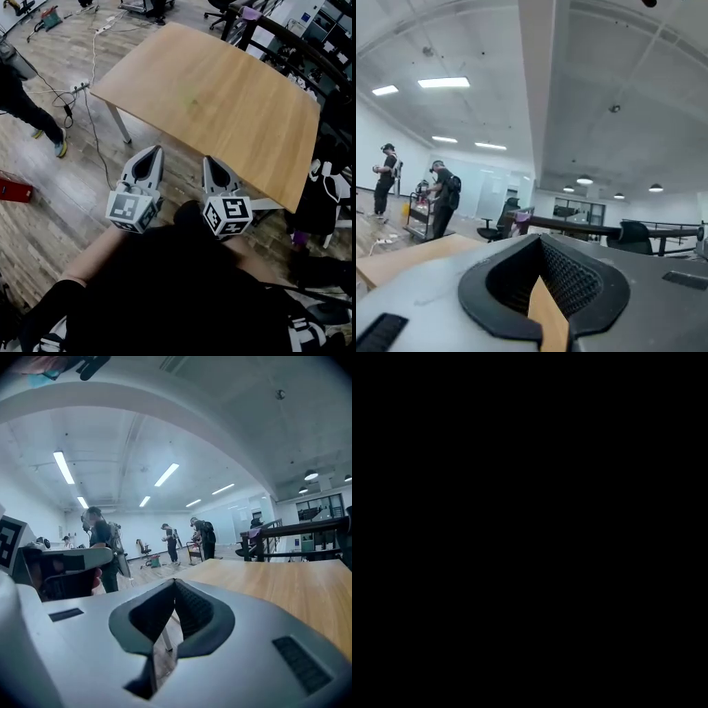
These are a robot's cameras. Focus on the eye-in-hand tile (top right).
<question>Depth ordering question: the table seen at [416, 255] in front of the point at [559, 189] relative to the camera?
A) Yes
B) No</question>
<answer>A</answer>
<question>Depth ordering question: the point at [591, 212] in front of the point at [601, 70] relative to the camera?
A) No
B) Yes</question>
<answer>A</answer>
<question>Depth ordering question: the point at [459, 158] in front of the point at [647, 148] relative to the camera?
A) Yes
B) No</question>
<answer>B</answer>
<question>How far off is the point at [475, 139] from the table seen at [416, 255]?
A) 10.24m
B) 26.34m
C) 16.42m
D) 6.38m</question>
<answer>D</answer>
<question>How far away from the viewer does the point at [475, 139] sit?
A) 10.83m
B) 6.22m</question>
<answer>B</answer>
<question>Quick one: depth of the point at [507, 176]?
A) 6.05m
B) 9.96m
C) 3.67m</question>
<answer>A</answer>
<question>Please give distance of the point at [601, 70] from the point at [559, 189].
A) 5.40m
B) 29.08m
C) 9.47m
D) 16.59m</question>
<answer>A</answer>
